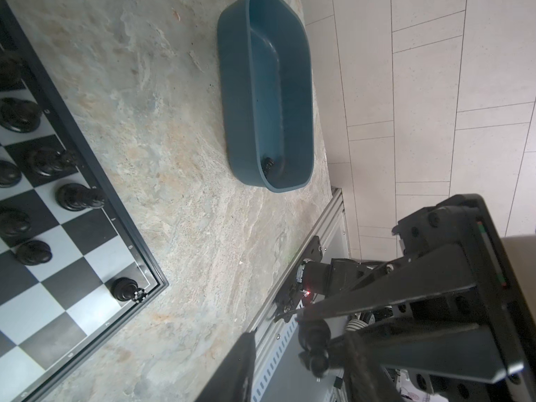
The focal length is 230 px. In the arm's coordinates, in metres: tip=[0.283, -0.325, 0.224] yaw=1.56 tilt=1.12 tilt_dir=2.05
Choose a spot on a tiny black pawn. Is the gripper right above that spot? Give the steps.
Tiny black pawn: pixel (33, 254)
Spot straight below the gripper: (84, 276)
Gap right in the image ≈ -0.029 m
Gap up in the image ≈ 0.023 m
Image right, in the arm's axes = (cos(yaw), sin(yaw)) = (cos(1.56), sin(1.56)) = (0.011, 1.000)
Image up, in the arm's axes = (-sin(yaw), cos(yaw)) = (-1.000, 0.011)
Move = gap right × image right + gap up × image up = -0.029 × (0.011, 1.000) + 0.023 × (-1.000, 0.011) = (-0.023, -0.029) m
New position = tip + move = (0.283, -0.325) + (-0.023, -0.029) = (0.260, -0.354) m
Distance to move = √((-0.023)² + (-0.029)²) = 0.037 m
Lined up (within 0.02 m)? 0.037 ≥ 0.02, so no
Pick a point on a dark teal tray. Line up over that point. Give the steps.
Dark teal tray: pixel (263, 46)
Spot straight below the gripper: (84, 276)
Gap right in the image ≈ 0.241 m
Gap up in the image ≈ 0.301 m
Image right, in the arm's axes = (cos(yaw), sin(yaw)) = (cos(1.56), sin(1.56)) = (0.011, 1.000)
Image up, in the arm's axes = (-sin(yaw), cos(yaw)) = (-1.000, 0.011)
Move = gap right × image right + gap up × image up = 0.241 × (0.011, 1.000) + 0.301 × (-1.000, 0.011) = (-0.298, 0.244) m
New position = tip + move = (0.283, -0.325) + (-0.298, 0.244) = (-0.015, -0.081) m
Distance to move = √((-0.298)² + 0.244²) = 0.385 m
Lined up to begin with (within 0.02 m)? 0.385 ≥ 0.02, so no
